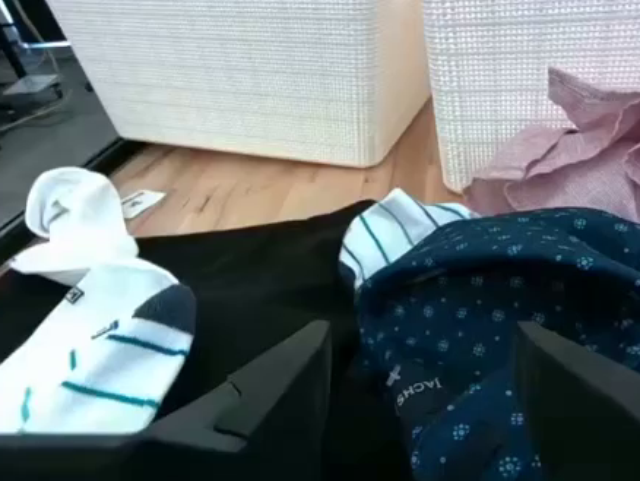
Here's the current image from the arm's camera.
Q1. Relative to my fingertips, how far to the side is the small white tag @ column 138, row 201?
A1. left by 0.255 m

Q2. How far forward, along the gripper's axis, is the small white tag @ column 138, row 201 from the tips of the jaws?
A2. 0.367 m

